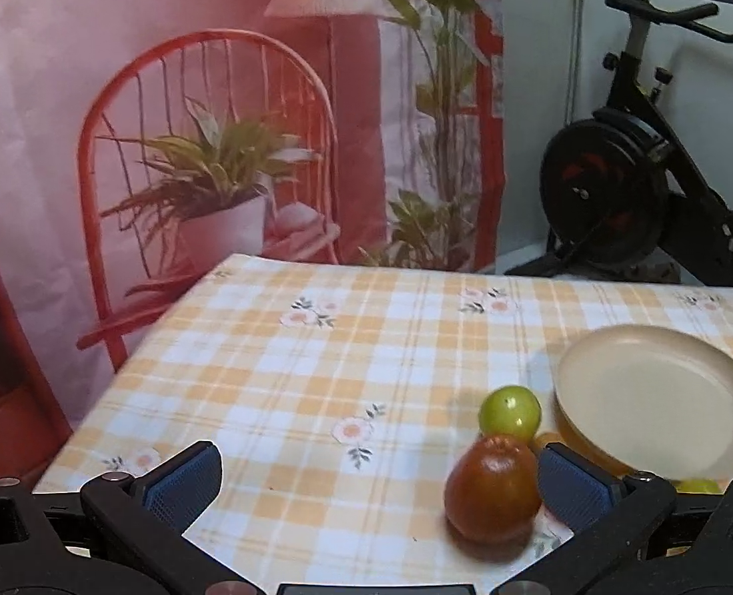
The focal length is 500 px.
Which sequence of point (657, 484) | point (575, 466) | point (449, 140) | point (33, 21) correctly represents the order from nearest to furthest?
1. point (657, 484)
2. point (575, 466)
3. point (33, 21)
4. point (449, 140)

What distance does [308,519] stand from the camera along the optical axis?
0.302 metres

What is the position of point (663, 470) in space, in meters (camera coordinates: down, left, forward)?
(0.123, -0.216, 0.299)

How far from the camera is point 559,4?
140.5 cm

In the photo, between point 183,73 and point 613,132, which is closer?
point 183,73

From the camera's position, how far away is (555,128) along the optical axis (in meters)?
1.598

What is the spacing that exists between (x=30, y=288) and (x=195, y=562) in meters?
0.582

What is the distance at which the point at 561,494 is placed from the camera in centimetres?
11.5

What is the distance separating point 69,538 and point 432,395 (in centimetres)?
34.2

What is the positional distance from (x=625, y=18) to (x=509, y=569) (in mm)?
1730

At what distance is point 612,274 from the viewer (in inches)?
58.77

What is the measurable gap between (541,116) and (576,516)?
1681mm

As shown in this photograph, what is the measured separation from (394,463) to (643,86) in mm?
1333

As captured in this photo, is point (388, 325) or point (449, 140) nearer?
point (388, 325)

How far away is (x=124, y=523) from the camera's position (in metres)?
0.075

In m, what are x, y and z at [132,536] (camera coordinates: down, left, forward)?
(0.040, 0.040, 0.071)

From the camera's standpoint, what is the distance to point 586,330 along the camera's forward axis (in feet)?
1.540

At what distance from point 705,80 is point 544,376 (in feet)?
4.531

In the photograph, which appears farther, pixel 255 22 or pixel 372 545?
pixel 255 22

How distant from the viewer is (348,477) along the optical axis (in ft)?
1.091

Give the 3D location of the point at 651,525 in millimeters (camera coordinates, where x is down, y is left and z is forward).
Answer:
(40, -51, 72)

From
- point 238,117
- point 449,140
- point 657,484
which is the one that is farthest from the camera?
point 449,140

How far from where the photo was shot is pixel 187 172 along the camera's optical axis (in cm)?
61.6
